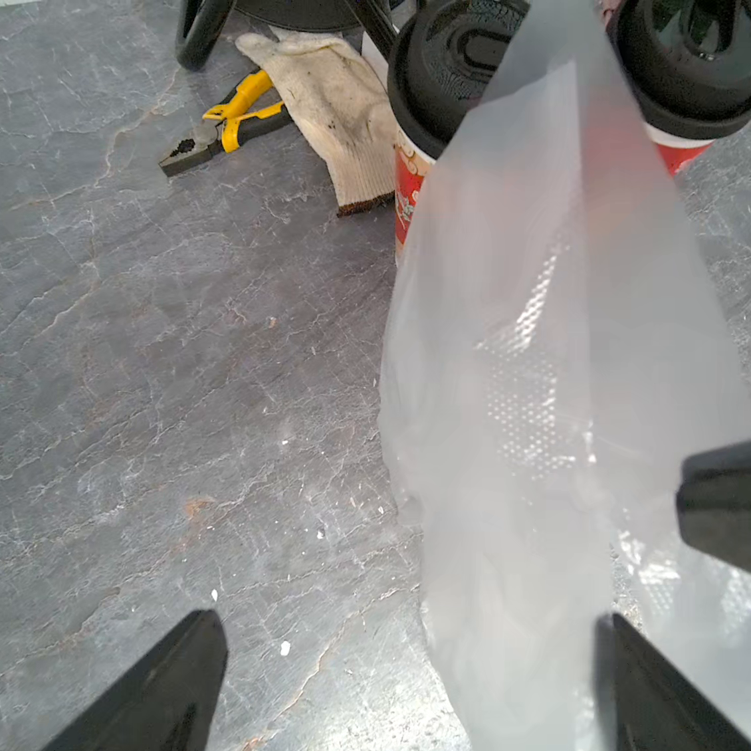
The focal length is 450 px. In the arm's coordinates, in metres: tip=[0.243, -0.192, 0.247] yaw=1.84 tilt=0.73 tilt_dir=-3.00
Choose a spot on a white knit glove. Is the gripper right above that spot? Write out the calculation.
White knit glove: at (332, 104)
Spot straight below the gripper: (367, 549)
Gap right in the image ≈ -0.035 m
Gap up in the image ≈ 0.340 m
Image right, in the arm's axes = (cos(yaw), sin(yaw)) = (cos(1.84), sin(1.84)) = (-0.266, 0.964)
Image up, in the arm's axes = (-sin(yaw), cos(yaw)) = (-0.964, -0.266)
Move = gap right × image right + gap up × image up = -0.035 × (-0.266, 0.964) + 0.340 × (-0.964, -0.266) = (-0.318, -0.124) m
New position = tip + move = (0.243, -0.192) + (-0.318, -0.124) = (-0.075, -0.316) m
Distance to move = √((-0.318)² + (-0.124)²) = 0.341 m
Lined up (within 0.02 m)? 0.341 ≥ 0.02, so no
